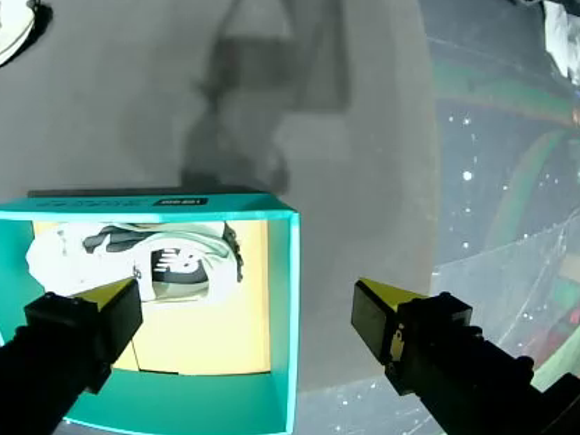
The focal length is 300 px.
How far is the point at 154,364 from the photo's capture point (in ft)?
1.278

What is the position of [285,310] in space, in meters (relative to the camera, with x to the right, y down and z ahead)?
(-0.004, 0.096, 0.297)

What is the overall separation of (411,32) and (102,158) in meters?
0.519

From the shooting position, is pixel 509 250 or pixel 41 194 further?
pixel 509 250

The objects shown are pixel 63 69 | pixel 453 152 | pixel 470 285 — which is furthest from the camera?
pixel 470 285

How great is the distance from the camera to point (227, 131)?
1.189ft

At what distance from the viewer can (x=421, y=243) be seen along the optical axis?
0.460 m

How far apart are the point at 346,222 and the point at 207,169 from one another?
0.679 feet

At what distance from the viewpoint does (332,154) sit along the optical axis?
39.8cm

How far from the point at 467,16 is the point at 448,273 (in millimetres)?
1489

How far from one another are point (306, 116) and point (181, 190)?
19.2cm

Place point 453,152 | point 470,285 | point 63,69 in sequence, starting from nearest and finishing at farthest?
point 63,69
point 453,152
point 470,285

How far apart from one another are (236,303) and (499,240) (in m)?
1.759

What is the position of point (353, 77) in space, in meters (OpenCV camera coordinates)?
(0.096, -0.198, 0.385)

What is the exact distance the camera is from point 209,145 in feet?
1.184

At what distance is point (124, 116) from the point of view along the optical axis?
0.328 meters

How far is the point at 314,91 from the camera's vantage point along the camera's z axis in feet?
1.236

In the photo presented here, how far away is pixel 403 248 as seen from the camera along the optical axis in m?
0.453

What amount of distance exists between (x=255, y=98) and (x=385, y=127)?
19.6 centimetres

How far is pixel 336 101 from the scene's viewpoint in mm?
386

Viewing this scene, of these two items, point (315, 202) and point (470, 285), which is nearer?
point (315, 202)

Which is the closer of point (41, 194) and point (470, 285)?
point (41, 194)

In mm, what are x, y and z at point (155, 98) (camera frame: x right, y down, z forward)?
(-175, -153, 333)
